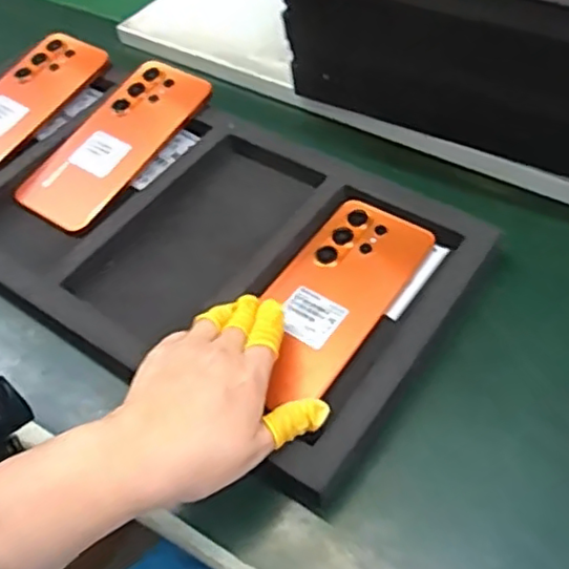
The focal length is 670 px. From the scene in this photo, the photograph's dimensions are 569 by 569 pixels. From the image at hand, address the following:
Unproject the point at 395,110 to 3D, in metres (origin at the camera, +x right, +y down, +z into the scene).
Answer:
(0.089, -0.139, 0.525)

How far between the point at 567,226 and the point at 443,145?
0.389 feet

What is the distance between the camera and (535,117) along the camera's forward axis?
1.442 ft

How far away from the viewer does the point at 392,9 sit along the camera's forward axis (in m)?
0.421

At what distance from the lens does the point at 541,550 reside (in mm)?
366

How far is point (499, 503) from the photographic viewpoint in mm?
386

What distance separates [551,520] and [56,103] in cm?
51.5

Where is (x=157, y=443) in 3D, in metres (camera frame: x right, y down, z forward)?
(-0.061, 0.077, 0.337)

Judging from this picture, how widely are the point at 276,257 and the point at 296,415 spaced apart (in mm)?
132

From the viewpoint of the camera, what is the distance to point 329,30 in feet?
1.563

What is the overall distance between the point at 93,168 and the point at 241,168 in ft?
0.388

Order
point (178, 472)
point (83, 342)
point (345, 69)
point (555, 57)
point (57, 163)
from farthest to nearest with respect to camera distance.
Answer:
1. point (57, 163)
2. point (345, 69)
3. point (83, 342)
4. point (555, 57)
5. point (178, 472)

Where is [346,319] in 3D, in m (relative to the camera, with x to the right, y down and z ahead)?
(0.041, 0.023, 0.436)

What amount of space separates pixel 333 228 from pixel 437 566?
0.231m

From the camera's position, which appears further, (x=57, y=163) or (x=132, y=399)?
(x=57, y=163)

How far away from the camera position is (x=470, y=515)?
38.8cm

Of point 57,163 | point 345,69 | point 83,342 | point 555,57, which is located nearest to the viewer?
point 555,57

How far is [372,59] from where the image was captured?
482mm

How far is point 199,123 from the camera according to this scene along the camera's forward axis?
0.567m

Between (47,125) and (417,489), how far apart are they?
432mm

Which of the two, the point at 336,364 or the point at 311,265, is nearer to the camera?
the point at 336,364

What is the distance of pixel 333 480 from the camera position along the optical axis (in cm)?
36.7

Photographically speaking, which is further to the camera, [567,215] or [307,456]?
[567,215]
